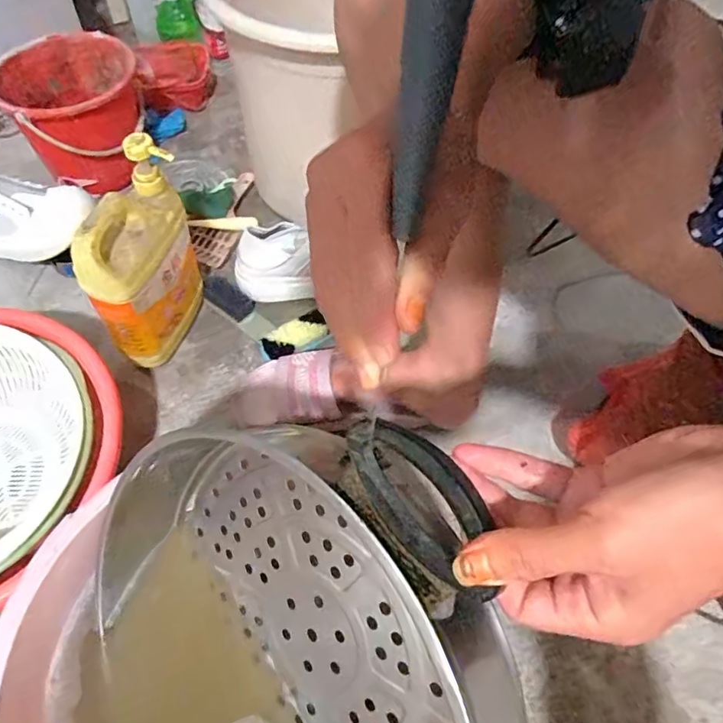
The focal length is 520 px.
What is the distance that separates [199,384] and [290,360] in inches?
4.88

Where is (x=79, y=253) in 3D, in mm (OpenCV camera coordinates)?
(-261, -99, 450)

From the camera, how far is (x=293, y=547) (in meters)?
0.39

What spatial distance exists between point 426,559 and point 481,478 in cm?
4.6

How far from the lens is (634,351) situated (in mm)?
697

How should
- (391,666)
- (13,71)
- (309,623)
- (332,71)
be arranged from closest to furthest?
(391,666) → (309,623) → (332,71) → (13,71)

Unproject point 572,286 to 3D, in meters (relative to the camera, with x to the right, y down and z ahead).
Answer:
(0.277, -0.099, 0.749)

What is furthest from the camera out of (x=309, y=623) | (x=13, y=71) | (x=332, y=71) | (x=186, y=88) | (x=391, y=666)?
(x=186, y=88)

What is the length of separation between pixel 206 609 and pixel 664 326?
631 millimetres

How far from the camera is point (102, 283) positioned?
1.585 feet

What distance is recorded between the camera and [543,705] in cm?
49.2

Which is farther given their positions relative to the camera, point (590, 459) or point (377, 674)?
point (590, 459)

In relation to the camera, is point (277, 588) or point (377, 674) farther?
point (277, 588)

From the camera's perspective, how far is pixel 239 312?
0.69m

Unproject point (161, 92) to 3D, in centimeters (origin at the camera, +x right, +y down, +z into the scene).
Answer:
(-35.0, -46.5, 87.0)

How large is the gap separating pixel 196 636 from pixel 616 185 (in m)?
0.47

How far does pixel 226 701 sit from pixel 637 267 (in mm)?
466

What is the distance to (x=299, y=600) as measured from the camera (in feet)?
1.27

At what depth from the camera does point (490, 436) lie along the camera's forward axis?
0.63 m

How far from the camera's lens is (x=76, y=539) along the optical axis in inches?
15.26

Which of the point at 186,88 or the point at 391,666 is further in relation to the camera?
the point at 186,88

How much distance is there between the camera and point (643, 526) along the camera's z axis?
194 mm

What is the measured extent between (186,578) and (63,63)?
0.75 m
